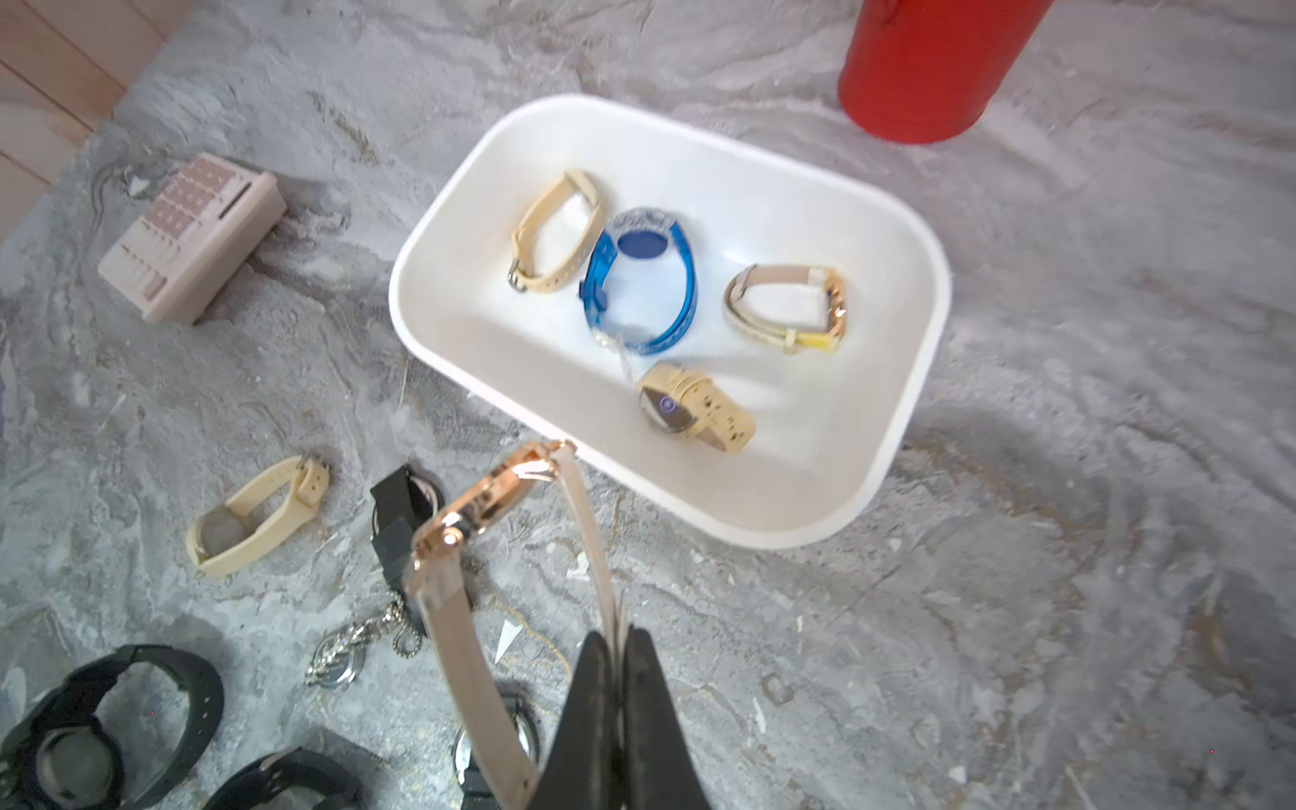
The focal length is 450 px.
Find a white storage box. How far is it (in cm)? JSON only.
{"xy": [767, 209], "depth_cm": 25.3}
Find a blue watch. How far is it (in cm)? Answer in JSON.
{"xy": [641, 231], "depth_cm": 26.0}
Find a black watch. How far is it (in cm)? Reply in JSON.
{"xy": [290, 769], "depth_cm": 21.4}
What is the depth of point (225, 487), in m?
0.29
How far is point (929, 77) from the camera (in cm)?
25.9
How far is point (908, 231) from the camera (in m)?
0.21
